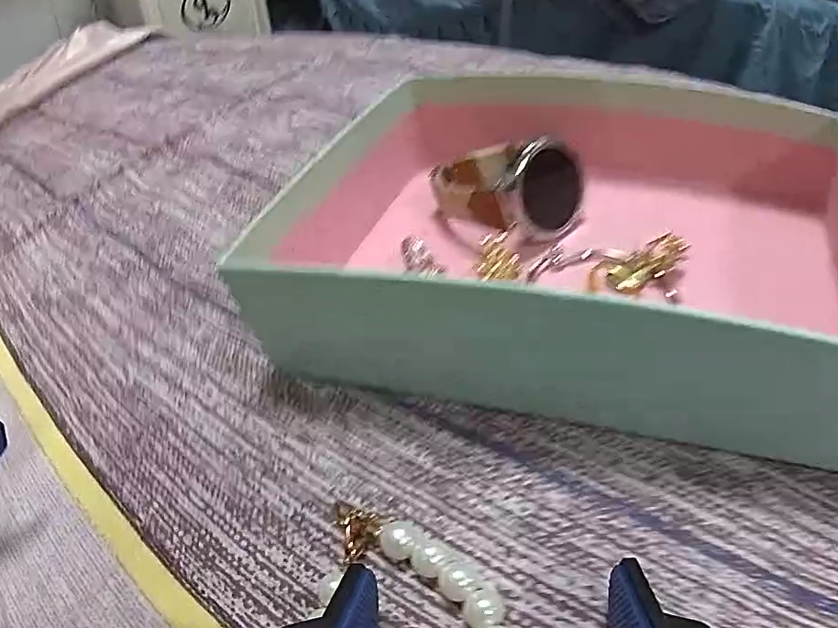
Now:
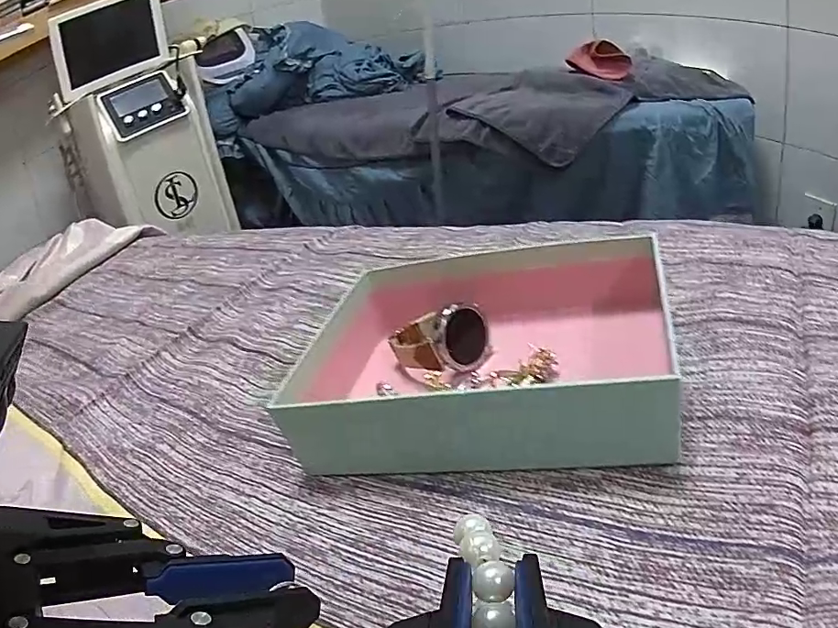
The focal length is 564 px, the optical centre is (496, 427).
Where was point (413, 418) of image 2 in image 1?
[453, 317]
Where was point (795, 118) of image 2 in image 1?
out of view
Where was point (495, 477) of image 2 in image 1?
[582, 436]
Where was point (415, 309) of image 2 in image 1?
[476, 138]
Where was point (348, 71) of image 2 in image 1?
out of view
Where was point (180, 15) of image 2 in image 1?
out of view
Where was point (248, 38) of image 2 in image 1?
out of view
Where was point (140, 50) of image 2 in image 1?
out of view
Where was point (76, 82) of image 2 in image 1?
out of view
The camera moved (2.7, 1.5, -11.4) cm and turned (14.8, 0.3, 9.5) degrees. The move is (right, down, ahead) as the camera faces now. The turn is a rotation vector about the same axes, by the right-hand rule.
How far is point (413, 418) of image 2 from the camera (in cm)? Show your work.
Same point in image 1: (453, 317)
Lens distortion: small
With the camera's turn undone = (453, 317) rotated by (-14.8, -0.3, -9.5) degrees = (445, 472)
Parallax in y = 472 − 418 = 54 px
Pixels from centre = 472 − 427 = 45 px
Depth = (focal length × move down − pixels from centre × move ahead) ÷ parallax = (564 × 1.5 − 45 × (-11.4)) ÷ 54 = (846 − (-513)) ÷ 54 = 1359 ÷ 54 = 25.2 cm
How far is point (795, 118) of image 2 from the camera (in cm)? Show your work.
Same point in image 1: out of view, so can't triangulate
Estimated depth ≈ 103.0 cm
